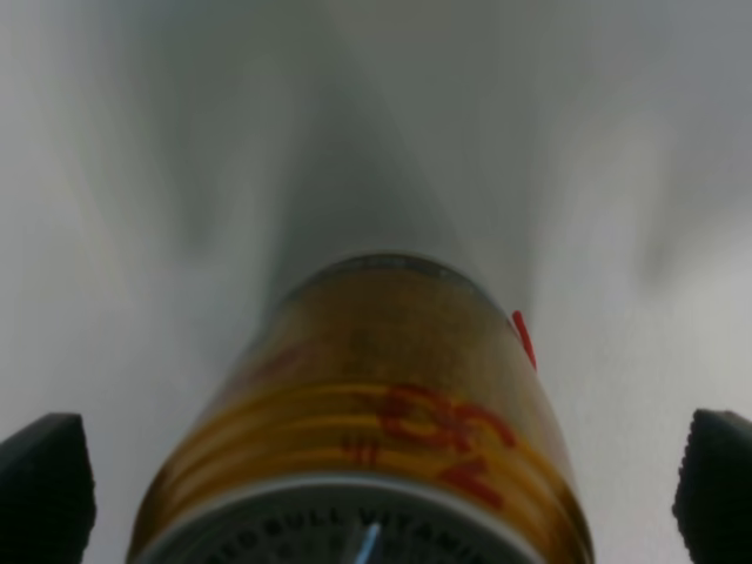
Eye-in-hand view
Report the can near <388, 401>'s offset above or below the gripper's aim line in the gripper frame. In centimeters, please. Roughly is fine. Around 3 centimetres up, I think.
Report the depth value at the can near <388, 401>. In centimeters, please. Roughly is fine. The can near <388, 401> sits about 8 centimetres away.
